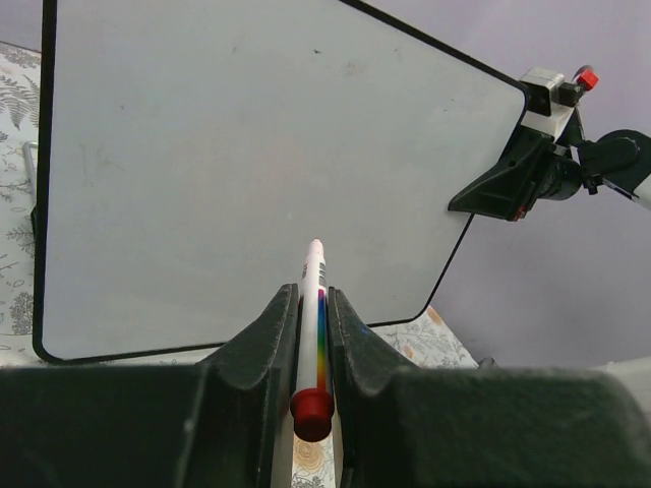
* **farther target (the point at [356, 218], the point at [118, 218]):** the point at [356, 218]
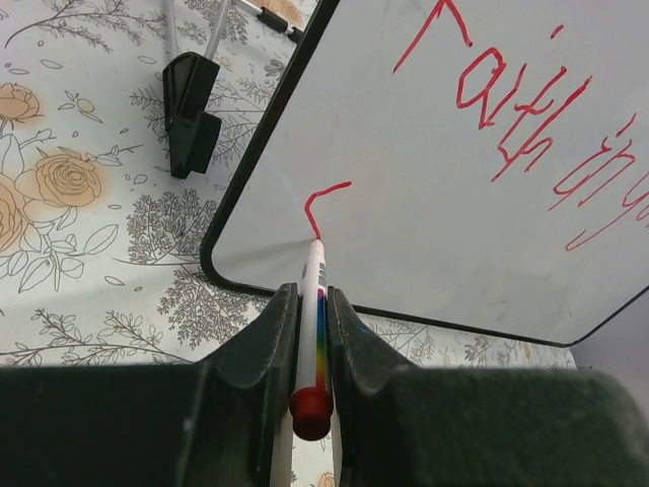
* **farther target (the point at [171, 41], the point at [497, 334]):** the point at [497, 334]
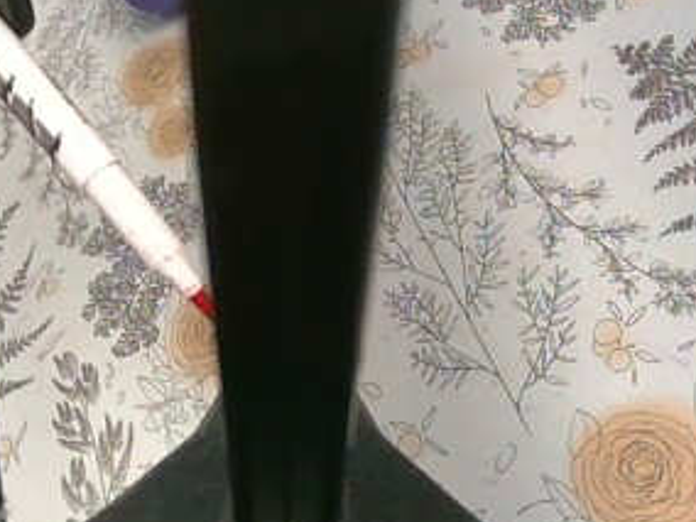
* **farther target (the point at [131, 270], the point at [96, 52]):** the point at [96, 52]
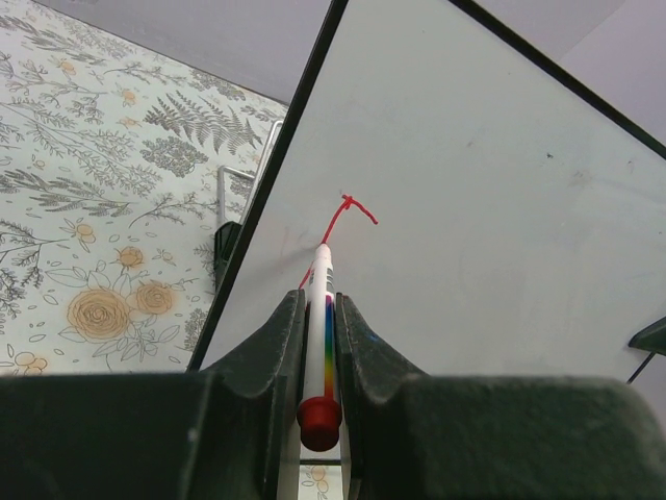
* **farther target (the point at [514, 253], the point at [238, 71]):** the point at [238, 71]
